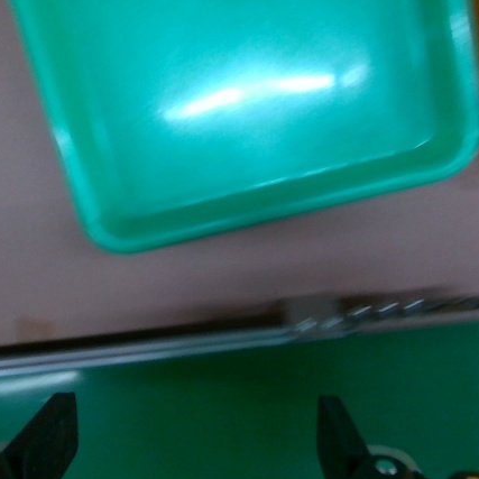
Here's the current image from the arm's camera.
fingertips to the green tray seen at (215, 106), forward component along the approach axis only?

0.135 metres.

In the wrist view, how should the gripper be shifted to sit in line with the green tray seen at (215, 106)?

Needs 0.003 metres right and 0.139 metres up to point at the green tray seen at (215, 106).

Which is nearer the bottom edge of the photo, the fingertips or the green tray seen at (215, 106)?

The fingertips are closer to the bottom edge than the green tray seen at (215, 106).

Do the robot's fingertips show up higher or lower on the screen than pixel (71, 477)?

In the image, the robot's fingertips appear higher than pixel (71, 477).

